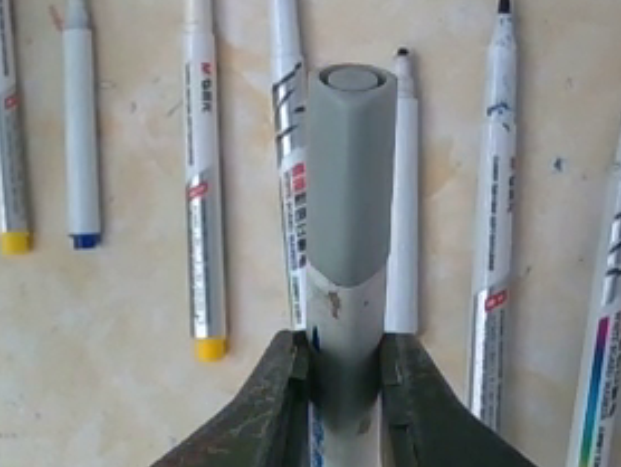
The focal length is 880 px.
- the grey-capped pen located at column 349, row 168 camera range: 5 inches
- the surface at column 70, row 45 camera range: 11 inches
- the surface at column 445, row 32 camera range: 10 inches
